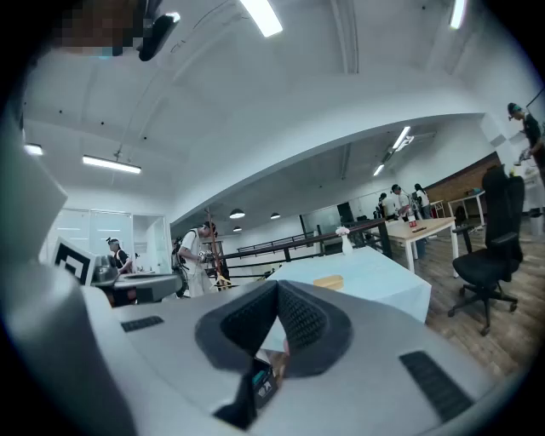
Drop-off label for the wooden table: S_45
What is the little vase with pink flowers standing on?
A pale table

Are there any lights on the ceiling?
Yes, there are several lights on the ceiling.

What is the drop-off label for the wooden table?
S_45

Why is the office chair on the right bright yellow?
The office chair on the right is actually black, not yellow.

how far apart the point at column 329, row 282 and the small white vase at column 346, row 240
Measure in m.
0.652m

